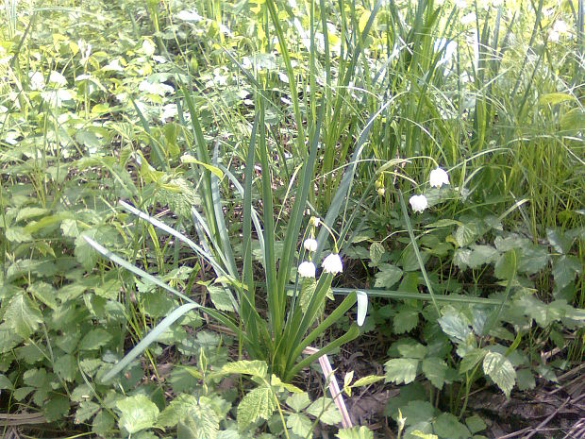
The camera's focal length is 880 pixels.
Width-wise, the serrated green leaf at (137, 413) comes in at 0.044 m.
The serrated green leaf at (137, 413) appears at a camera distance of 1.077 m.
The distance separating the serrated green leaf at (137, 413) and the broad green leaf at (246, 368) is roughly 0.148 m.
